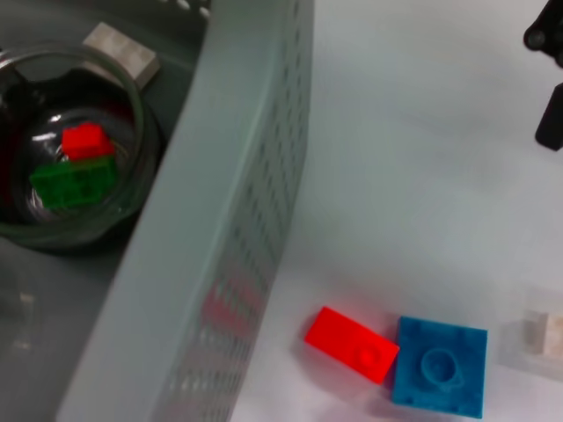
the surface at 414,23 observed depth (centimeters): 25.1
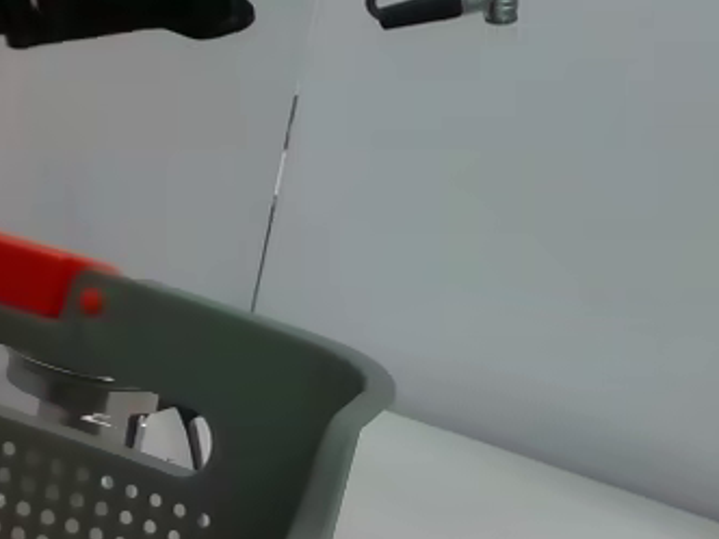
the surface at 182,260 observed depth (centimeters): 96.0
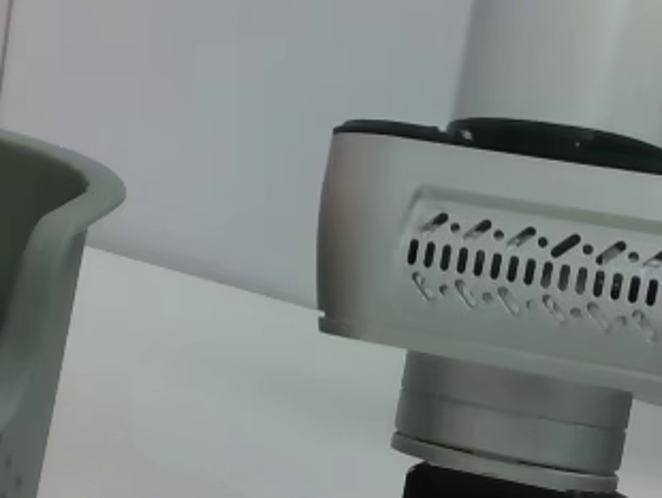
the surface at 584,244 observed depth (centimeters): 29.6
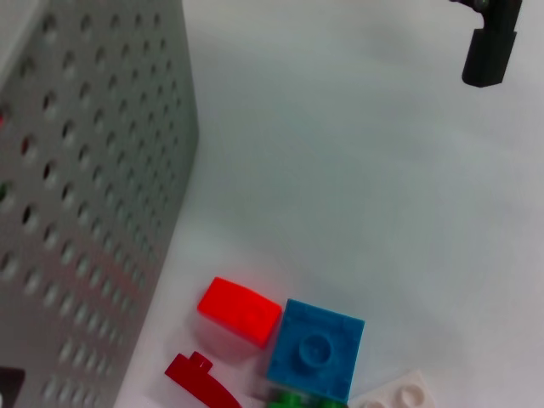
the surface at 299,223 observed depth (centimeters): 23.4
